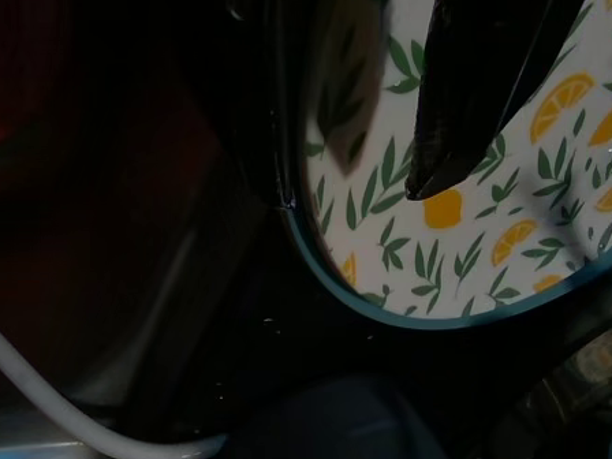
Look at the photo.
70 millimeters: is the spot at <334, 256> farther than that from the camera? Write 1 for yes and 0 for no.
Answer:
1
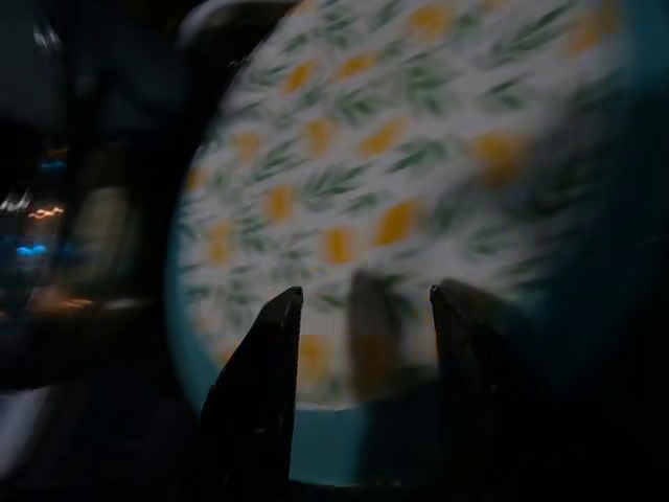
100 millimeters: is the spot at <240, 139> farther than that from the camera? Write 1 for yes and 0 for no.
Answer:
1
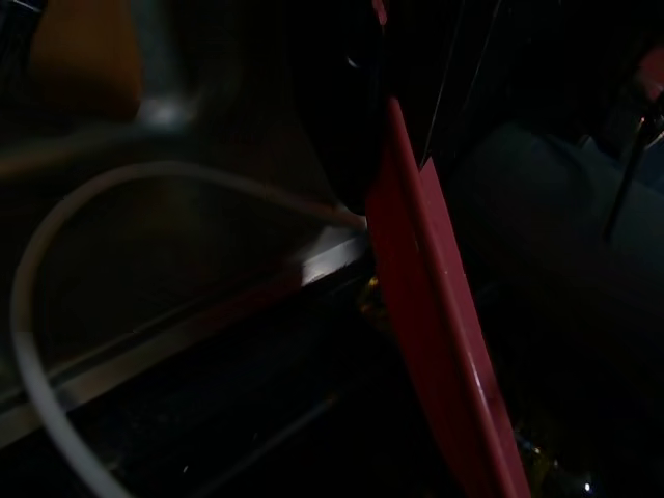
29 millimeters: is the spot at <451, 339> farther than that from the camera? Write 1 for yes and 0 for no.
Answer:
1
